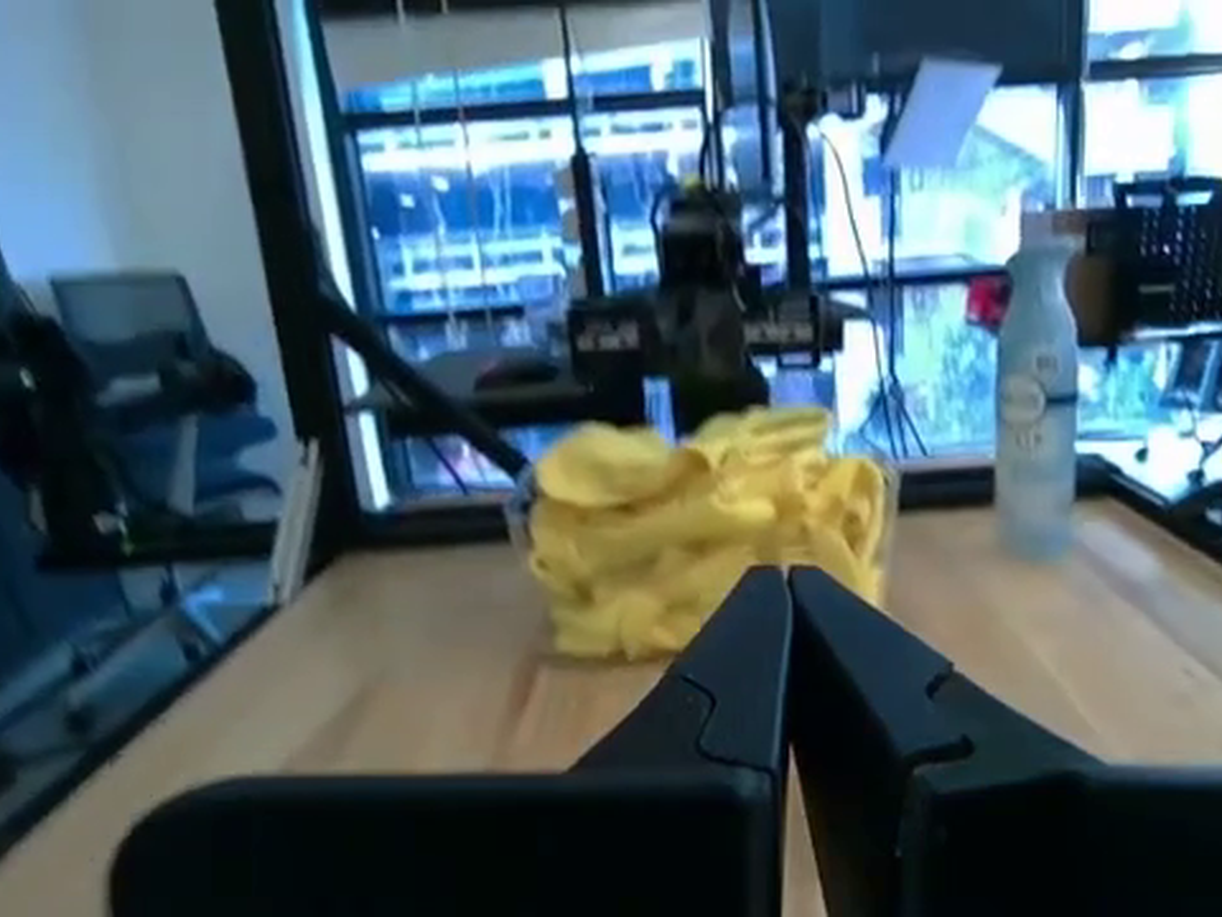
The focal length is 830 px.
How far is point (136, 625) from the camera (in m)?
2.784
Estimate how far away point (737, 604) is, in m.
0.092
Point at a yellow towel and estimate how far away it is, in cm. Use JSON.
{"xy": [658, 513], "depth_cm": 52.0}
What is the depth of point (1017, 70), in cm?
352.6
